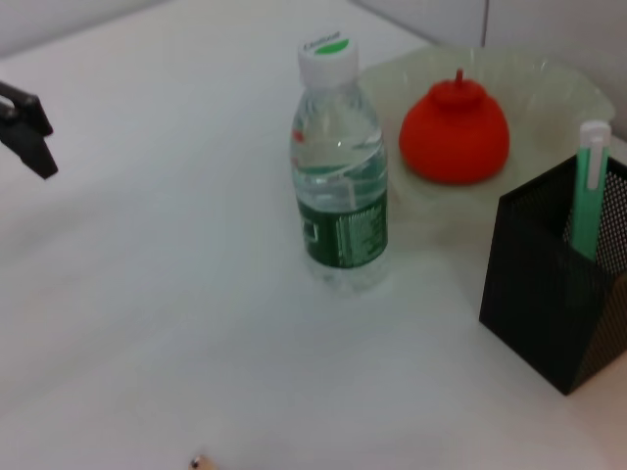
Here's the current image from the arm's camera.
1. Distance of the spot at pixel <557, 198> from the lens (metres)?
Roughly 0.345 m.
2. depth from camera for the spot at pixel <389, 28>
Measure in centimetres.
Around 69.3 cm.
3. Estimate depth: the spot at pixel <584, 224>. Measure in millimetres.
Somewhere near 348 mm.
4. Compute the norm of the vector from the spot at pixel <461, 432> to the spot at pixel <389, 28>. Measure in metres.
It's about 0.499 m.
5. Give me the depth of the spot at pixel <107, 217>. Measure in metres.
Close to 0.501 m.
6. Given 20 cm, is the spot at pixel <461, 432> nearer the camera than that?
No.
